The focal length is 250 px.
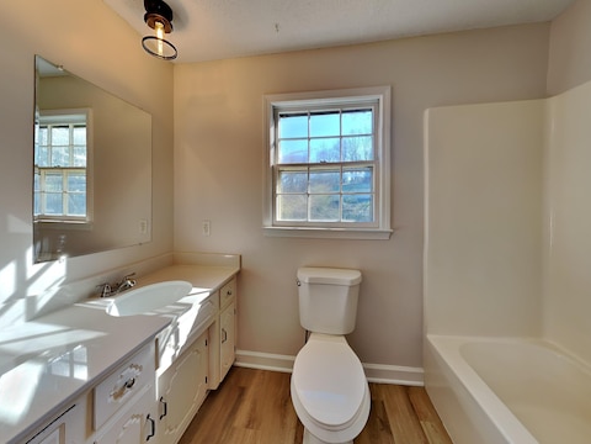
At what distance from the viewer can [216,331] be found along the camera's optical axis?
1.61m

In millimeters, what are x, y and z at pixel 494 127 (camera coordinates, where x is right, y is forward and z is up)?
(1245, 1556, 588)

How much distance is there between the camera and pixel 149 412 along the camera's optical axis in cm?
102

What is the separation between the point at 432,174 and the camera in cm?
164

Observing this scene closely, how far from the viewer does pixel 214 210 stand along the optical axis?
1.98m

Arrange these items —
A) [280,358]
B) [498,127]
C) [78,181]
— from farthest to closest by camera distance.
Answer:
[280,358] → [498,127] → [78,181]

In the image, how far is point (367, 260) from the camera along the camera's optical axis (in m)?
1.78

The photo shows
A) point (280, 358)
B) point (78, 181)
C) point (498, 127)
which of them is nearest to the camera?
point (78, 181)

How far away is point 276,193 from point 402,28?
1.36m

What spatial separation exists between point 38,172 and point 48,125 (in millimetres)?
219

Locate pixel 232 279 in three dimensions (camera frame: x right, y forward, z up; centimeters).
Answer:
(-46, 187, -42)

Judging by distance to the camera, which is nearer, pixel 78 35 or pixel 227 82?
pixel 78 35

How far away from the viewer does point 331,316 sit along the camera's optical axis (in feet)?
5.42

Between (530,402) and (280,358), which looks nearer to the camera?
(530,402)

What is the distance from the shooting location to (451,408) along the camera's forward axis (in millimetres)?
1331

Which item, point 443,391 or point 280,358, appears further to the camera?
point 280,358

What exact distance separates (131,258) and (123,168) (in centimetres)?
56

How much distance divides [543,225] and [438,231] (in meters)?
0.60

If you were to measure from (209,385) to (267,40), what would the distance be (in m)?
2.27

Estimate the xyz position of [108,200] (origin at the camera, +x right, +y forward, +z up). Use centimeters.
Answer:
(-107, 148, 12)

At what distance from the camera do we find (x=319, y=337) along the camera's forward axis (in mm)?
1623

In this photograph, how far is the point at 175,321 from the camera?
1134mm

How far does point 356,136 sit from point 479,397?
1632 mm
